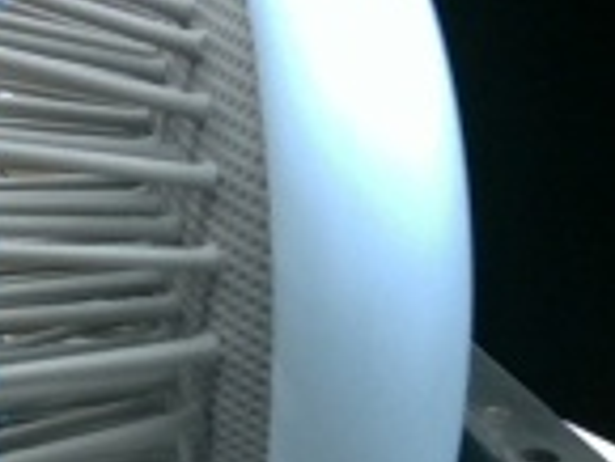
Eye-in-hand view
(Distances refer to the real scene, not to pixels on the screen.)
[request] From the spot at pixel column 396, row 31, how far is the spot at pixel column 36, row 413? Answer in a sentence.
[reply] The real-world distance between the spot at pixel column 396, row 31 and the spot at pixel column 36, row 413 is approximately 1.7 inches.
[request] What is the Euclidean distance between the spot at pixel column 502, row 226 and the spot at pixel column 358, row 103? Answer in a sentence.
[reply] A straight line from the spot at pixel column 502, row 226 to the spot at pixel column 358, row 103 would be 43.6 inches long.
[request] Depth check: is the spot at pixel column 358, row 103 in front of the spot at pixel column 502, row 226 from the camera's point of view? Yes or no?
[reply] yes
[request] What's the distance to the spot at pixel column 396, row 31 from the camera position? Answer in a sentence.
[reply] The depth of the spot at pixel column 396, row 31 is 2.9 inches.
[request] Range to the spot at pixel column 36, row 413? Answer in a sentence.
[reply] The spot at pixel column 36, row 413 is at a depth of 3.0 inches.
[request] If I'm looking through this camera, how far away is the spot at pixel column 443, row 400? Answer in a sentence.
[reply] From where the picture was taken, the spot at pixel column 443, row 400 is about 2.8 inches away.
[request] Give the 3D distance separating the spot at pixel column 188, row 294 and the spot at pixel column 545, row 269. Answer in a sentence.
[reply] In the real scene, the spot at pixel column 188, row 294 and the spot at pixel column 545, row 269 are separated by 42.5 inches, point to point.
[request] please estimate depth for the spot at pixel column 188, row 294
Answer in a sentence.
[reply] The image puts the spot at pixel column 188, row 294 at a depth of 3.1 inches.
